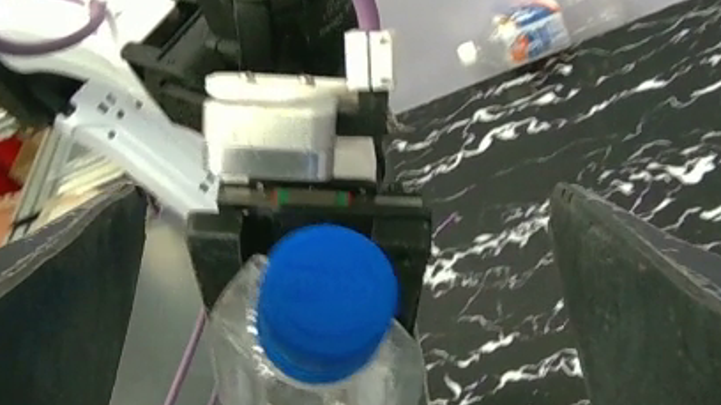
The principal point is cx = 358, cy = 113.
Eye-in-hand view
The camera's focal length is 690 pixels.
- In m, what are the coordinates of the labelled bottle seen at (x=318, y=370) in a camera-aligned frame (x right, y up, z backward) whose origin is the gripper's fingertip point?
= (-0.007, -0.034, 0.004)
